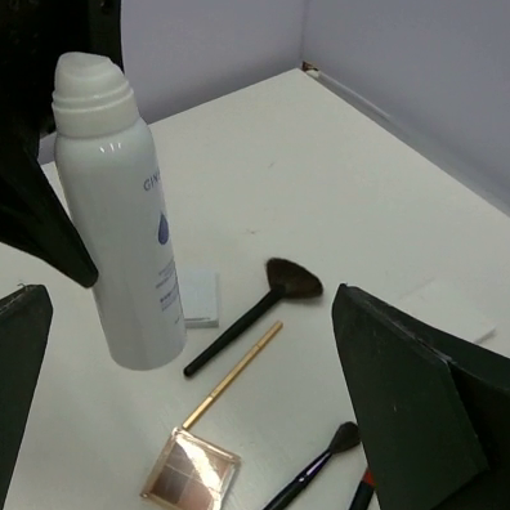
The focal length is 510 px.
Question: Which lies at the greater depth: the bottle or the pencil?
Answer: the pencil

Question: I need to know which of the palette and the brush is farther from the camera.
Answer: the brush

Question: Can the hand, opened 9 centimetres, get around the bottle?
Answer: yes

Question: Any idea how far the brush at column 251, row 307 is from the bottle at column 122, row 238?
Answer: approx. 37.1 centimetres

